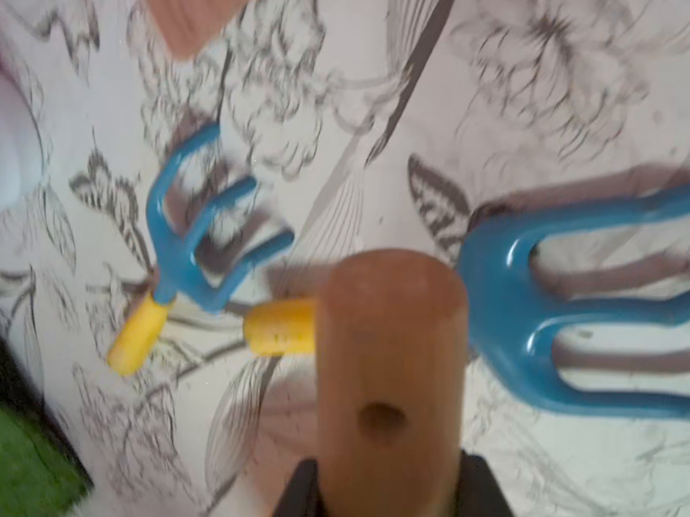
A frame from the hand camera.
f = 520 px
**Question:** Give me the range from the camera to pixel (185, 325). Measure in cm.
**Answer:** 36.4 centimeters

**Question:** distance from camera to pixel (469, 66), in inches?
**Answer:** 6.8 inches

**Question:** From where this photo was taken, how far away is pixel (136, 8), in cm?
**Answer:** 27.2 centimeters

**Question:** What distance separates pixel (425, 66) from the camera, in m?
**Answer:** 0.183 meters

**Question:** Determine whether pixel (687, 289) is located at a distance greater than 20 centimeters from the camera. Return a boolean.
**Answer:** False

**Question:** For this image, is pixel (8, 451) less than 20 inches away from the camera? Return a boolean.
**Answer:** False

